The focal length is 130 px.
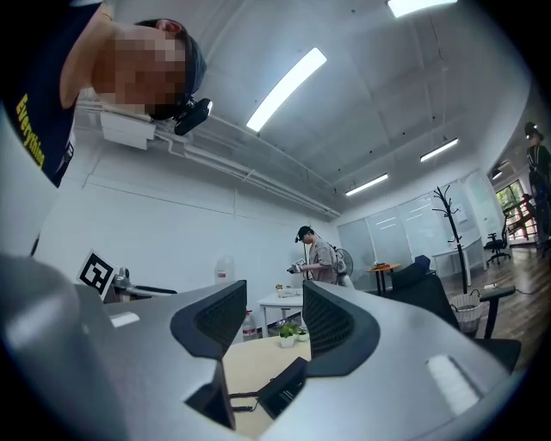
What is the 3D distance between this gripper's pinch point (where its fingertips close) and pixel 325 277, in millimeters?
1692

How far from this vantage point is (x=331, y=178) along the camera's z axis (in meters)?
3.866

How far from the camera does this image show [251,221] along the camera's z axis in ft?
8.456

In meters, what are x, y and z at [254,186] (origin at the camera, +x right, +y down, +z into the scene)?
(-0.466, -0.744, 2.943)

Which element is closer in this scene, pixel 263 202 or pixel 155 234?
pixel 155 234

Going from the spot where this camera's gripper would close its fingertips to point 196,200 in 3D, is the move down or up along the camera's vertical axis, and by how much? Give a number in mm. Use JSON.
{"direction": "up", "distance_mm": 363}

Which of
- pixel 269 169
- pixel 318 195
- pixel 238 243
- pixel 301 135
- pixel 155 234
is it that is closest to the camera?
pixel 155 234

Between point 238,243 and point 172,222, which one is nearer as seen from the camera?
point 172,222

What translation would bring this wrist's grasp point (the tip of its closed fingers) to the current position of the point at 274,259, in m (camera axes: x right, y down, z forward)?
(0.000, 0.791, 2.492)

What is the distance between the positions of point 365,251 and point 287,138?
156.15 inches

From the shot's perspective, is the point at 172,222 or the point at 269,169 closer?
the point at 172,222

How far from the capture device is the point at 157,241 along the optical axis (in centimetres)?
144.3

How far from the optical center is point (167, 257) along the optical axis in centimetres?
147.5

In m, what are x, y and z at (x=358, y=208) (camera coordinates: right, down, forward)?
(2.903, -0.336, 4.040)

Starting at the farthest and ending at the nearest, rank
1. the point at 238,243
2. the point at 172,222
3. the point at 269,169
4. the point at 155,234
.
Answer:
1. the point at 269,169
2. the point at 238,243
3. the point at 172,222
4. the point at 155,234

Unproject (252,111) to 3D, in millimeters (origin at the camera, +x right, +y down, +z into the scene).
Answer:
(-386, -1894, 1906)

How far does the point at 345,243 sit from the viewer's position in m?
4.177

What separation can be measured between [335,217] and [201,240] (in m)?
4.407

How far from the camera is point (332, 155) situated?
10.165ft

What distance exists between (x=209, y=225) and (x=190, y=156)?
44.48 inches

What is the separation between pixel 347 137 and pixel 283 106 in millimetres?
1685

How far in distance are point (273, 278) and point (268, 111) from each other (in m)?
2.689

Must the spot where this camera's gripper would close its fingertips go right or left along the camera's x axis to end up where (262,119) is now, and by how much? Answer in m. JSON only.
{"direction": "left", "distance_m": 0.143}

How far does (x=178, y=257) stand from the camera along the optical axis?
5.152 ft

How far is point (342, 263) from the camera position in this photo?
1.574 m

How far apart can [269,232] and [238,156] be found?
1.821 meters

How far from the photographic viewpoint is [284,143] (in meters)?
2.724
